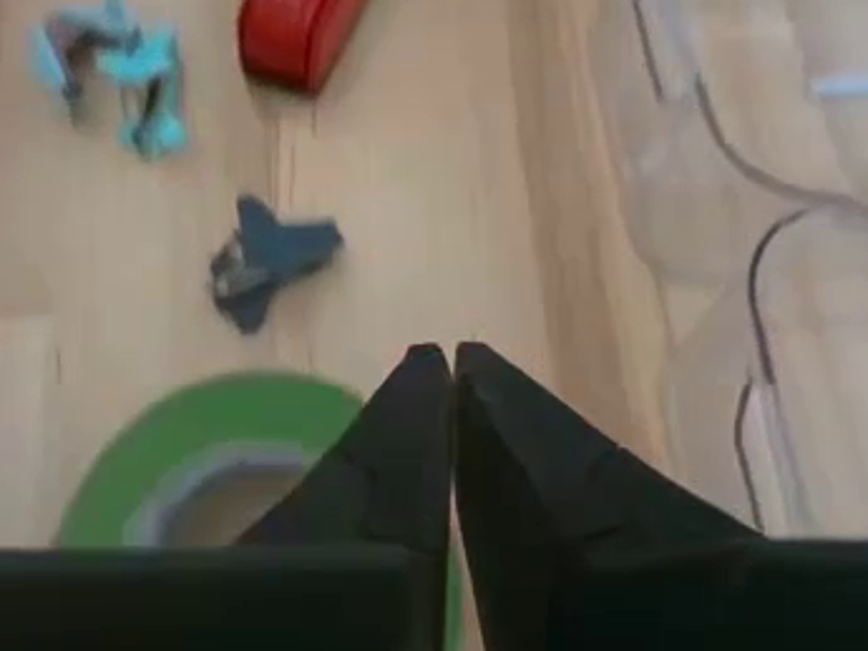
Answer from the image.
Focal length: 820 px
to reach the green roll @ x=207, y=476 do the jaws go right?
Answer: No.
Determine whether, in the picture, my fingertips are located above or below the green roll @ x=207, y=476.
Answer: Above.
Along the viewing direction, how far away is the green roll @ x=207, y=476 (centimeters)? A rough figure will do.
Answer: About 27 cm.
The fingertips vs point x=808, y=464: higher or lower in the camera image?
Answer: Higher.
